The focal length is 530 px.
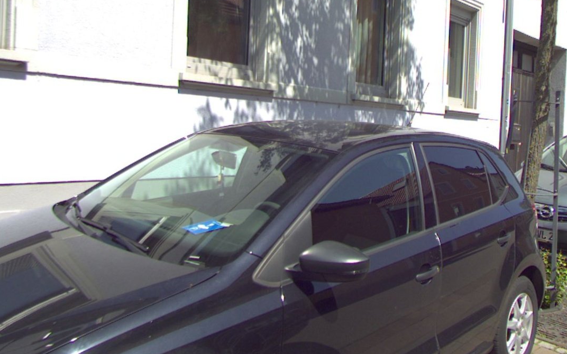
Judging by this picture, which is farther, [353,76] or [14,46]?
[353,76]

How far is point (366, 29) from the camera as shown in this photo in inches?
292

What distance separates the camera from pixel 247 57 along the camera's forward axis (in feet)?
18.8

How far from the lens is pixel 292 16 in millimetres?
5776

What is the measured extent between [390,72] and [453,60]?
2.53m

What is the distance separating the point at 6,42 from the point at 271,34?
2.64 meters

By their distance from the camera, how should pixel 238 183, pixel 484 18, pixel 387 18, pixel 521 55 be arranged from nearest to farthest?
pixel 238 183 → pixel 387 18 → pixel 484 18 → pixel 521 55

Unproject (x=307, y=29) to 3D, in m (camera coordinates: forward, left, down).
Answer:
(5.96, -0.28, -1.64)

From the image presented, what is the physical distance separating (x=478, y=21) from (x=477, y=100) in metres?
1.33

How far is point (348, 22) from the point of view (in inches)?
254

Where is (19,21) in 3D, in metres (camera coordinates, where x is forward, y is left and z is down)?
(3.83, 1.95, -1.11)

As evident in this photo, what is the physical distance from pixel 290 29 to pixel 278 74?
522mm

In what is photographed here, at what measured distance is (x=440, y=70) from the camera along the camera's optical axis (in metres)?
8.11

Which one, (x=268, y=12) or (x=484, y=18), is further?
(x=484, y=18)

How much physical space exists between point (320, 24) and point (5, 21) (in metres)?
3.40

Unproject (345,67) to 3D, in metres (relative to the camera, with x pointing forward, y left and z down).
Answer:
(6.49, -0.78, -1.33)

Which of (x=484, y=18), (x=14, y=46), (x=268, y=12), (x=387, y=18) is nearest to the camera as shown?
(x=14, y=46)

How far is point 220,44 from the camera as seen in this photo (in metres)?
6.85

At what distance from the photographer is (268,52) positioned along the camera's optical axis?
5588mm

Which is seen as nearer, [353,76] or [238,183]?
[238,183]

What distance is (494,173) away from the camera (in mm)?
3113

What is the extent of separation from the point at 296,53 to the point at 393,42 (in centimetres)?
217

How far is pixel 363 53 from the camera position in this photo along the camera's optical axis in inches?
293
